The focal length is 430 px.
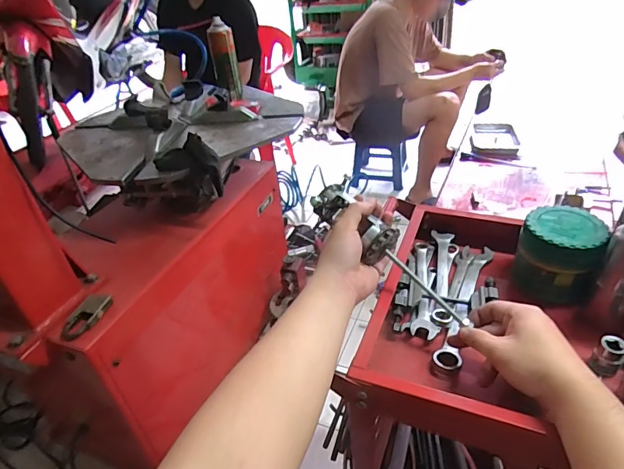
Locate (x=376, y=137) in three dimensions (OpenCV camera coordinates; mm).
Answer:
(325, -490, 2186)

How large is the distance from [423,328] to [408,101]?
1.562m

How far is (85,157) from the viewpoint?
1094 mm

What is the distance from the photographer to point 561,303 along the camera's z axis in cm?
57.5

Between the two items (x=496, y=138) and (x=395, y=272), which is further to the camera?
(x=496, y=138)

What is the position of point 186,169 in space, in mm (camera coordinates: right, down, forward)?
(-279, -145, 965)

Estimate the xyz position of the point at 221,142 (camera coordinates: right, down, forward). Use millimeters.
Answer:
(-222, -223, 1057)

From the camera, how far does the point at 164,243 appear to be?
108.9 cm

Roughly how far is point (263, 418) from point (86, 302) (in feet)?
2.161

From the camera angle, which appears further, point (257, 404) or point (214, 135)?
point (214, 135)

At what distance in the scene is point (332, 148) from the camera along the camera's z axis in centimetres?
290.7

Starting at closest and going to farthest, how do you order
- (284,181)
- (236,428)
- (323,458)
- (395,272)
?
(236,428) → (395,272) → (323,458) → (284,181)

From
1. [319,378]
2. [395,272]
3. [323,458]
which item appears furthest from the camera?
[323,458]

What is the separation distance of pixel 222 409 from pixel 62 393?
1.134m

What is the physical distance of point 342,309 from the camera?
470mm

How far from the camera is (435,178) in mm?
2038

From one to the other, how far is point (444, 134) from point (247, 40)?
102.9cm

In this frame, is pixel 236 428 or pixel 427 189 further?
pixel 427 189

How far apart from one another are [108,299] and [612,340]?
2.715 ft

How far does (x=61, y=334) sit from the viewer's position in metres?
0.801

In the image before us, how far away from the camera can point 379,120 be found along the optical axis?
2107 millimetres

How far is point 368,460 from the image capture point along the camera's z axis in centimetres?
65.8

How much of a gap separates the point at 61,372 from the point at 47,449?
0.204 metres
